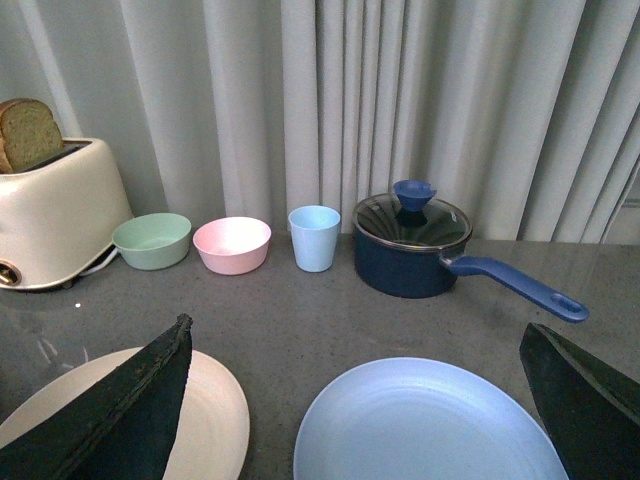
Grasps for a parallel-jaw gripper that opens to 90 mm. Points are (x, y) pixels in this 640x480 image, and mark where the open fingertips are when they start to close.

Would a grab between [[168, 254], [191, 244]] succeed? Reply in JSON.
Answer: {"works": false, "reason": "misses"}

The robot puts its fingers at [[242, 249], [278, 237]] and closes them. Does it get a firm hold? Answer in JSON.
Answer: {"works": true}

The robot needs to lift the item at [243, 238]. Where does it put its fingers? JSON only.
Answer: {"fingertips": [[246, 248], [277, 245]]}

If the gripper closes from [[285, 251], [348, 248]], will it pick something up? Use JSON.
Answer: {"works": false, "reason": "slips"}

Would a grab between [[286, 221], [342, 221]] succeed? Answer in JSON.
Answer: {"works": false, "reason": "slips"}

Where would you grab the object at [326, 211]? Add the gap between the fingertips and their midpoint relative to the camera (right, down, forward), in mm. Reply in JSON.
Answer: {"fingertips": [[284, 234], [344, 234]], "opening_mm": 90, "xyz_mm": [-9, -15, 601]}

